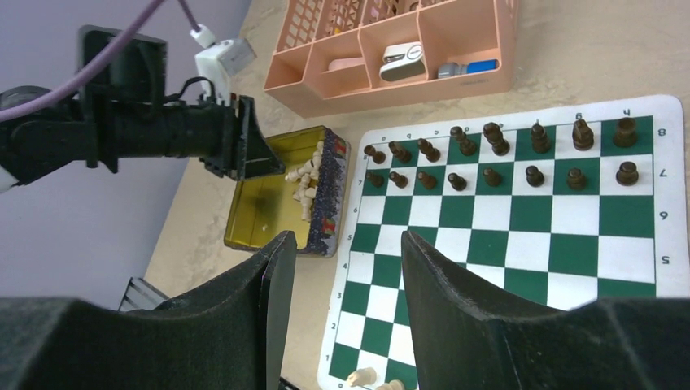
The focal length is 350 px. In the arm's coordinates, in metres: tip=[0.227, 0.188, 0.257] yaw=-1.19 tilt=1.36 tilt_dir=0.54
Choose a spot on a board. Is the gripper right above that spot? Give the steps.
Board: at (566, 245)
Going straight down, the gripper lands at: (501, 300)
Offset right in the image ≈ 0.064 m
Offset up in the image ≈ 0.043 m
Image right, in the arm's axes = (cos(yaw), sin(yaw)) = (cos(-1.19), sin(-1.19)) = (0.372, -0.928)
Image up, in the arm's axes = (-sin(yaw), cos(yaw)) = (0.928, 0.372)
Move = offset right × image right + offset up × image up = 0.064 × (0.372, -0.928) + 0.043 × (0.928, 0.372) = (0.064, -0.043) m
Goal = tip + move = (0.227, 0.188) + (0.064, -0.043) = (0.291, 0.145) m
Length of the move = √(0.064² + (-0.043)²) = 0.077 m
Lined up (within 0.02 m)? 0.077 ≥ 0.02, so no
